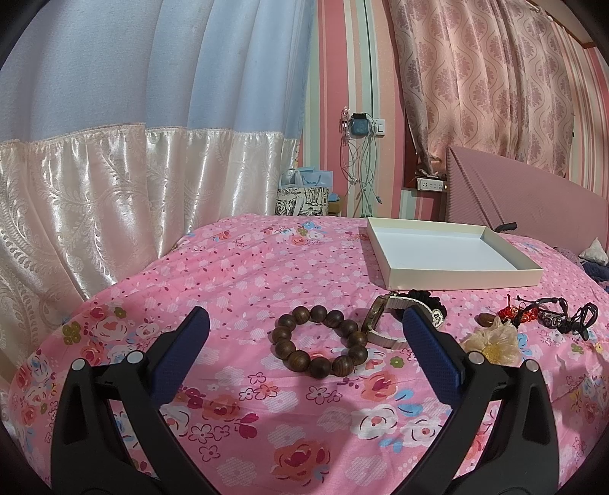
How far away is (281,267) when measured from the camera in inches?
13.88

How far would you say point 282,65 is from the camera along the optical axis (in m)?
0.585

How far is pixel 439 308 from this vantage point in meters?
0.238

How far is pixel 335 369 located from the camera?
176mm

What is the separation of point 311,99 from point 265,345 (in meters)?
1.198

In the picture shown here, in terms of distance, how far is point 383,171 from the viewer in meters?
1.122

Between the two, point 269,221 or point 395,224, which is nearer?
point 395,224

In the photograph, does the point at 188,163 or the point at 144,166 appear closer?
the point at 144,166

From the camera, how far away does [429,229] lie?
1.597 feet

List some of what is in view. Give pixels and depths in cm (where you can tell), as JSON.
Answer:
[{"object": "brown wooden bead bracelet", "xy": [321, 342]}, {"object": "white-strap watch", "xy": [385, 324], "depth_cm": 23.9}, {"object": "cream scrunchie", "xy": [493, 343], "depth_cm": 16.1}, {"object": "shallow white box", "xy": [449, 282], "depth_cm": 28.5}]

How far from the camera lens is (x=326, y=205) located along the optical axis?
88.9 cm

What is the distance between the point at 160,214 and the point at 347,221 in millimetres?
423

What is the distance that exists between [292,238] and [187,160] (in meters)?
0.301

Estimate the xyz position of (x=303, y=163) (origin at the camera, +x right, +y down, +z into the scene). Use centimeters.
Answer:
(-0.2, -42.4, 119.5)

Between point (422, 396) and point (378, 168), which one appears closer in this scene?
point (422, 396)

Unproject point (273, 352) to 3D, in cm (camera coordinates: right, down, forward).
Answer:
(-2.8, 10.1, 20.2)

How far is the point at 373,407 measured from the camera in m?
0.143

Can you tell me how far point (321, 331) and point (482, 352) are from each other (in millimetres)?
169
